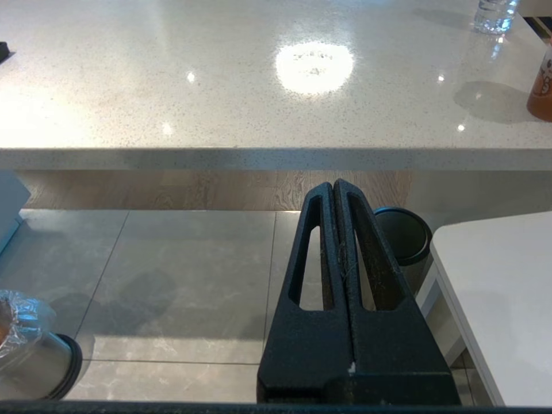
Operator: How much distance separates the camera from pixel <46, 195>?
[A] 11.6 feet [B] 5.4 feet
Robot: [B]
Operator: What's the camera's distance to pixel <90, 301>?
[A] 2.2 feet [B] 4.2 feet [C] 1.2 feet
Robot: [B]
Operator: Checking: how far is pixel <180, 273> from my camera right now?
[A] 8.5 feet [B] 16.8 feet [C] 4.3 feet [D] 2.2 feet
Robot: [C]
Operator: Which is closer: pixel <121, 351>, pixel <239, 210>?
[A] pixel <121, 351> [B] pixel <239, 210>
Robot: [A]
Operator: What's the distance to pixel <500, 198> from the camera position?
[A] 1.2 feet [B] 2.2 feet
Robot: [B]
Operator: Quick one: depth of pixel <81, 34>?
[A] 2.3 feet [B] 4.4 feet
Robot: [A]
